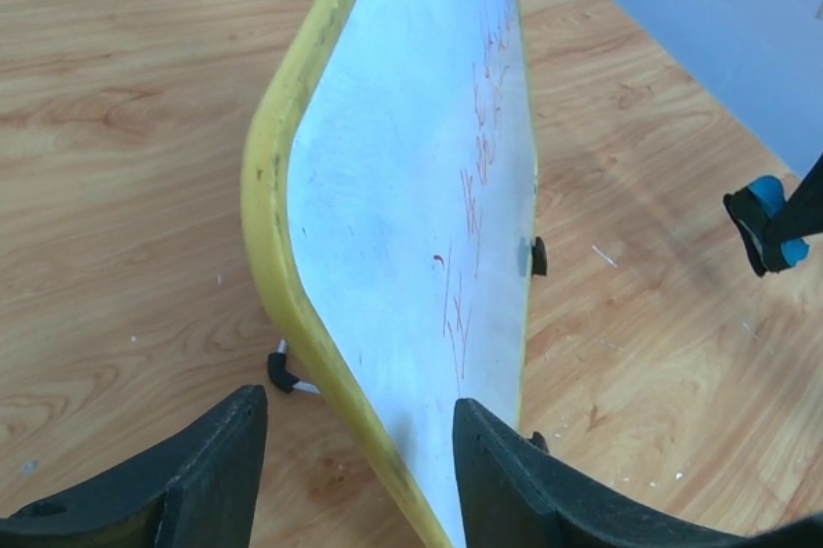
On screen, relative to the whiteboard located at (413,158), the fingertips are lower.
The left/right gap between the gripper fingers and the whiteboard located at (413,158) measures 1.4 centimeters to the right.
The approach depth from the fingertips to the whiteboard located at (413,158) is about 5.5 centimeters.
